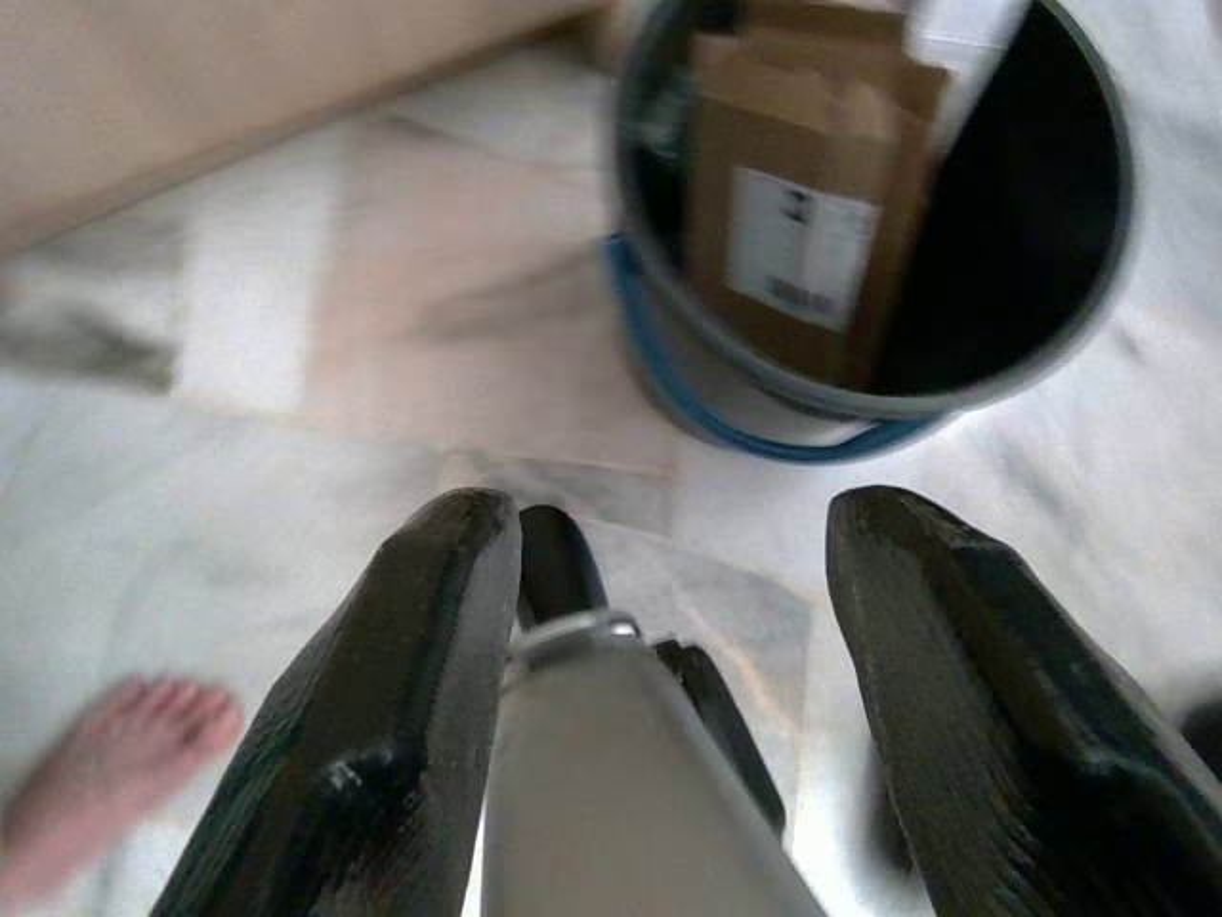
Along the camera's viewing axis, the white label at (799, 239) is 49.4 centimetres out.
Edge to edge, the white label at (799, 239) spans 9.4 centimetres.
